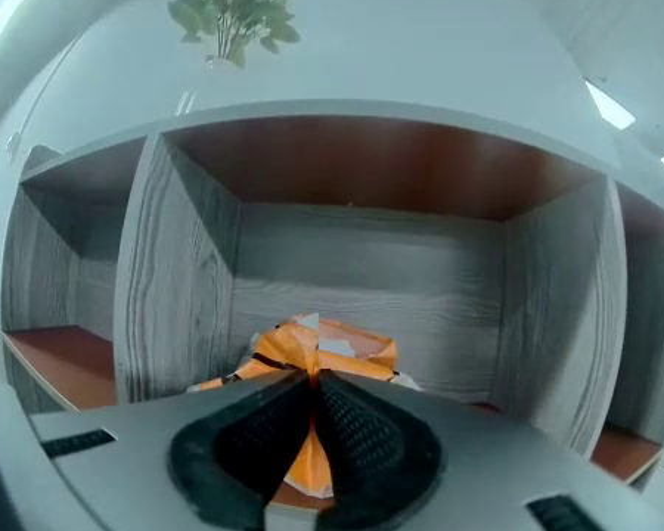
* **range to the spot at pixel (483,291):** 217 mm
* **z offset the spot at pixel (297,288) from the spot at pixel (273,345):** 102 mm
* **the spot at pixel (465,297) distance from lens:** 218 mm
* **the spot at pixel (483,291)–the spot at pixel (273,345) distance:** 219 mm
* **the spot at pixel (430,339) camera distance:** 217 mm
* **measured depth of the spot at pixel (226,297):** 218 mm
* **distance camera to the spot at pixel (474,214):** 209 mm
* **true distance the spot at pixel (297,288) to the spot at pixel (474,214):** 200 mm
